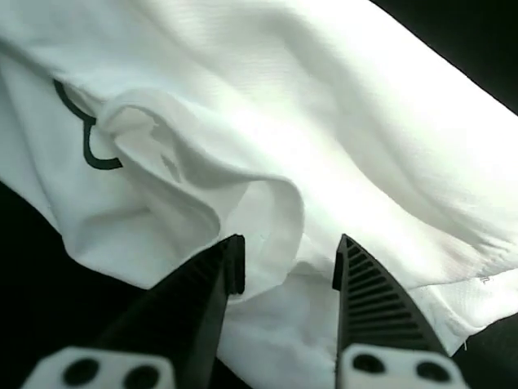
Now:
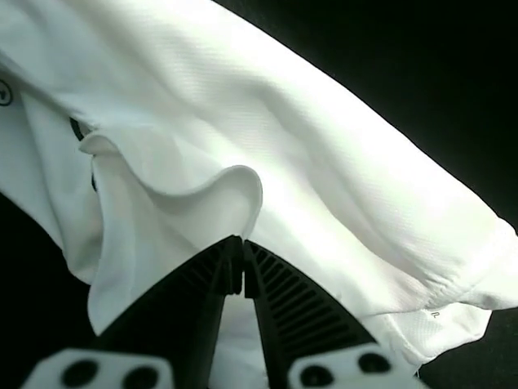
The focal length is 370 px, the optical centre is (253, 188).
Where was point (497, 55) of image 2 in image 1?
out of view
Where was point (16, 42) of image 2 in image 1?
out of view
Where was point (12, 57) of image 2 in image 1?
out of view
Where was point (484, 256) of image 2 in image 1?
out of view
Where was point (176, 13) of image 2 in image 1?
out of view
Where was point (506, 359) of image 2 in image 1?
out of view
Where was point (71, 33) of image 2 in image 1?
out of view
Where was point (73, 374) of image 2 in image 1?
on the gripper
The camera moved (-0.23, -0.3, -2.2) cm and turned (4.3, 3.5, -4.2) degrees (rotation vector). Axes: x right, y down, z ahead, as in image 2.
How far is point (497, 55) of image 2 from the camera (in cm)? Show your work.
In image 1: out of view, so can't triangulate
Depth by eye ≈ 16.9 cm
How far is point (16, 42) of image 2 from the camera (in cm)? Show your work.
In image 1: out of view, so can't triangulate
Depth by eye ≈ 15.0 cm
